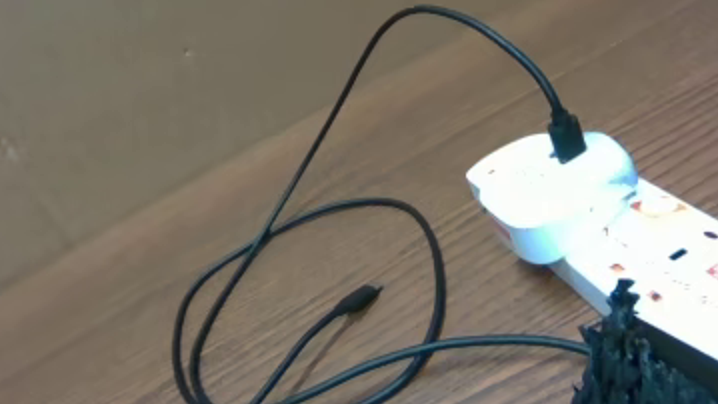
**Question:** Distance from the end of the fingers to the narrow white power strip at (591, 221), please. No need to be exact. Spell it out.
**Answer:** Two hundred fifty-one millimetres

